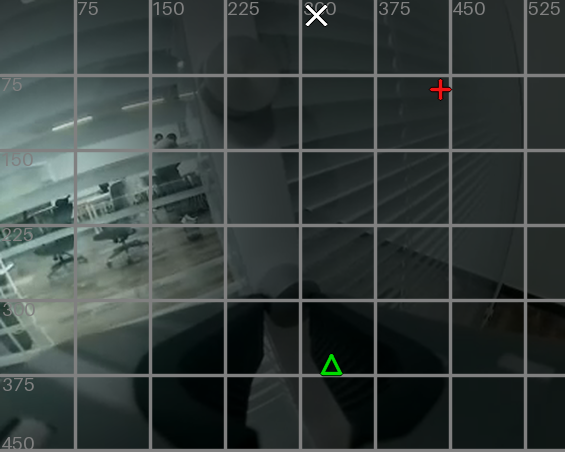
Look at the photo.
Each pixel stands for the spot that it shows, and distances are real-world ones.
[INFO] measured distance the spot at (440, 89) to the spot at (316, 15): 19.1 centimeters
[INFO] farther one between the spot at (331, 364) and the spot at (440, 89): the spot at (440, 89)
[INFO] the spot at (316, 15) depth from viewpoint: 10.2 centimeters
